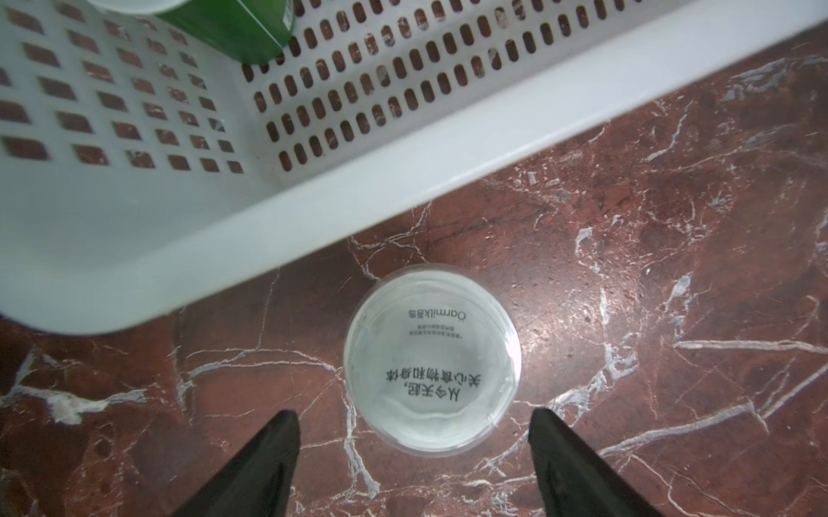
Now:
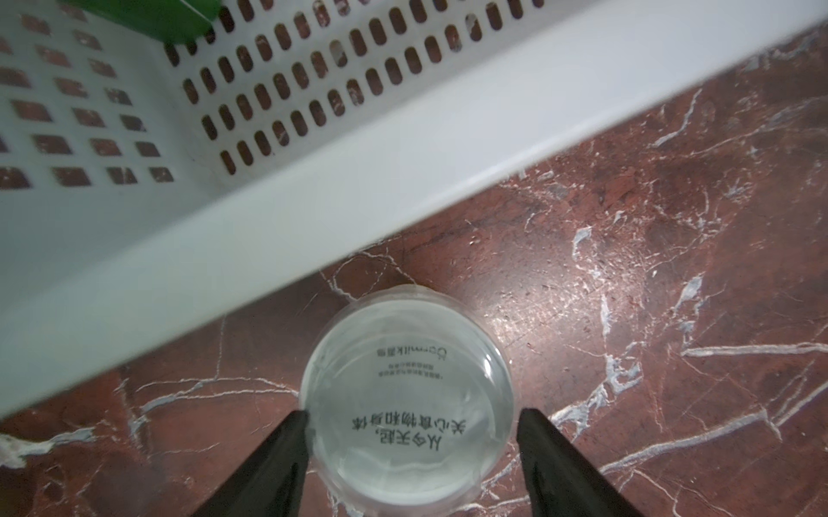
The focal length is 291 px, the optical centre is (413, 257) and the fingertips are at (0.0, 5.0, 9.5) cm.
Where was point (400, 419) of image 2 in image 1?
[425, 374]
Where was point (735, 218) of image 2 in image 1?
[719, 225]
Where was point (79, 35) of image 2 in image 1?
[183, 55]
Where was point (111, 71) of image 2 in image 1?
[203, 84]
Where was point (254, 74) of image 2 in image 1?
[313, 90]
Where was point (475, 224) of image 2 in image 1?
[491, 221]
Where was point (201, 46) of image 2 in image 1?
[272, 66]
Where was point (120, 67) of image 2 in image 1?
[208, 81]
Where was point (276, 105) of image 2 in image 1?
[329, 115]
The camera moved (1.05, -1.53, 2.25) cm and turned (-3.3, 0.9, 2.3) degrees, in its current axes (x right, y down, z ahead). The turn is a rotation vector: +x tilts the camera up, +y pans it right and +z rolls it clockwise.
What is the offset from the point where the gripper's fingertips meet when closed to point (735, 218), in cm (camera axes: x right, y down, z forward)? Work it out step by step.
Same point in image 1: (719, 225)
Lens distortion: small
Without the rotation = (719, 225) rotated by (3.3, -0.9, -2.3) degrees = (710, 196)
Parallax in x = 710 - 735 = -25 px
Pixels from centre = 710 - 413 = 297 px
Depth = (focal length * move right - pixels from centre * move ahead) / parallax = (291 * 1.05 - 297 * 2.25) / (-25) = (305.55 - 668.25) / (-25) = -362.7 / (-25) = 14.5 cm
Right of the camera ~ 16.2 cm
Down from the camera ~ -1.8 cm
Offset = (right, down, depth) - fingertips = (16.2, -1.8, 14.5) - (0.0, 5.0, 9.5) = (16.2, -6.8, 5.0) cm
Would closing now pinch that exact spot? no
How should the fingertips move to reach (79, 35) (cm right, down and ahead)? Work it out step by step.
Same point in image 1: (183, 55)
Lens distortion: small
Without the rotation = (183, 55) rotated by (3.3, -0.9, -2.3) degrees = (157, 36)
Parallax in x = 157 - 79 = 78 px
Pixels from centre = 157 - 413 = -256 px
Depth = (focal length * move right - pixels from centre * move ahead) / parallax = (291 * 1.05 - (-256) * 2.25) / 78 = (305.55 - (-576)) / 78 = 881.55 / 78 = 11.3 cm
Right of the camera ~ -13.0 cm
Down from the camera ~ -8.1 cm
Offset = (right, down, depth) - fingertips = (-13.0, -8.1, 11.3) - (0.0, 5.0, 9.5) = (-13.0, -13.1, 1.8) cm
Would closing now pinch that exact spot? no
